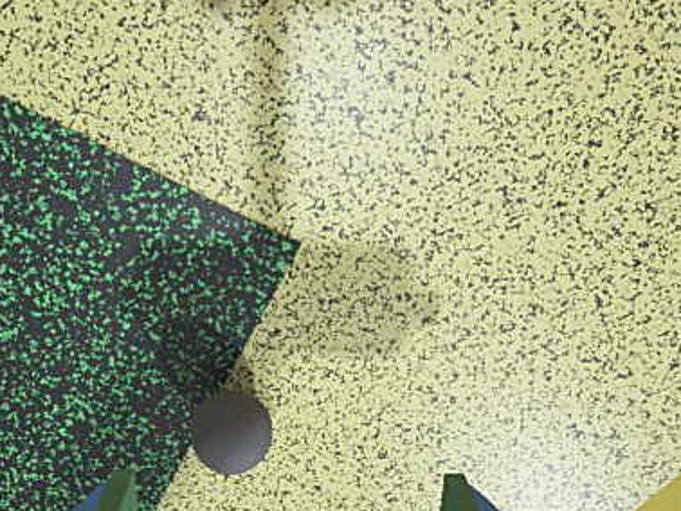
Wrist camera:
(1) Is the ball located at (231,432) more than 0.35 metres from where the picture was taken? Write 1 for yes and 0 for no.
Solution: 0
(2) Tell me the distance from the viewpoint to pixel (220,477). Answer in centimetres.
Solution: Approx. 31.4 centimetres.
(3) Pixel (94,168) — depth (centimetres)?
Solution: Approx. 25.2 centimetres.
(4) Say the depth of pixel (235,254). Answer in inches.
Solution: Approx. 10.6 inches.
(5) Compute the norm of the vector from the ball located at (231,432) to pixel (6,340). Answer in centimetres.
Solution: Approx. 12.4 centimetres.
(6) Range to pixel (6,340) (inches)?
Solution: Approx. 10.9 inches.
